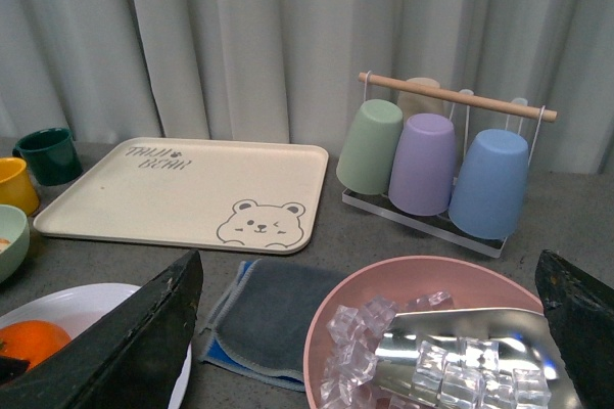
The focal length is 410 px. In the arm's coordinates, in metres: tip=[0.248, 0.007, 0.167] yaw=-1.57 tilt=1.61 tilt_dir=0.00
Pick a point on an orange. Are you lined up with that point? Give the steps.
Orange: pixel (33, 342)
Where the gripper would land, going straight down: below the picture
Error right in the picture: about -0.258 m
Error up in the picture: about 0.150 m
Picture right, in the arm's axes = (cos(yaw), sin(yaw)) = (cos(-1.57), sin(-1.57)) = (0.001, -1.000)
Picture up, in the arm's axes = (-sin(yaw), cos(yaw)) = (1.000, 0.001)
Move = error right * picture right + error up * picture up = -0.258 * (0.001, -1.000) + 0.150 * (1.000, 0.001) = (0.150, 0.258) m
Goal = tip + move = (0.248, 0.007) + (0.150, 0.258) = (0.398, 0.265) m
Length of the move = sqrt(0.150^2 + 0.258^2) = 0.298 m
Lined up (within 0.02 m)? 0.298 >= 0.02, so no
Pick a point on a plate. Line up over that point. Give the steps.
Plate: pixel (78, 307)
Where the gripper would land, going straight down: below the picture
Error right in the picture: about -0.271 m
Error up in the picture: about 0.222 m
Picture right, in the arm's axes = (cos(yaw), sin(yaw)) = (cos(-1.57), sin(-1.57)) = (0.001, -1.000)
Picture up, in the arm's axes = (-sin(yaw), cos(yaw)) = (1.000, 0.001)
Move = error right * picture right + error up * picture up = -0.271 * (0.001, -1.000) + 0.222 * (1.000, 0.001) = (0.222, 0.271) m
Goal = tip + move = (0.248, 0.007) + (0.222, 0.271) = (0.470, 0.278) m
Length of the move = sqrt(0.222^2 + 0.271^2) = 0.350 m
Already lined up (within 0.02 m)? 0.350 >= 0.02, so no
